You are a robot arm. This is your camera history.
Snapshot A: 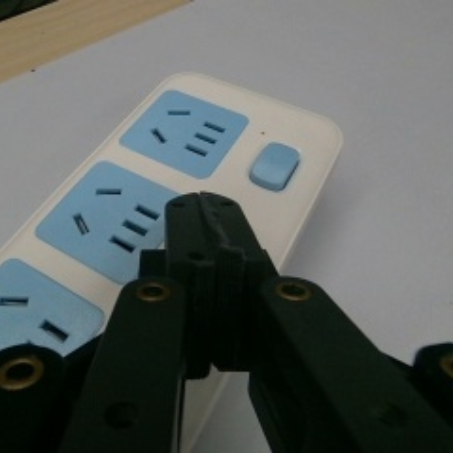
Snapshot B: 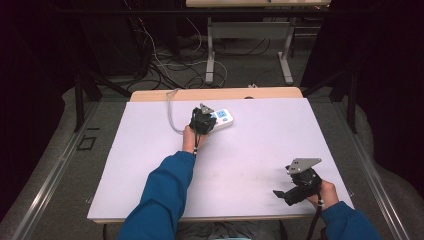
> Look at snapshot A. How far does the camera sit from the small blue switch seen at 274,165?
130 millimeters
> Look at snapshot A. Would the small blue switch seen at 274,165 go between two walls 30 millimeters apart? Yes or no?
Yes
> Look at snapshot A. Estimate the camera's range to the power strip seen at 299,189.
127 millimeters
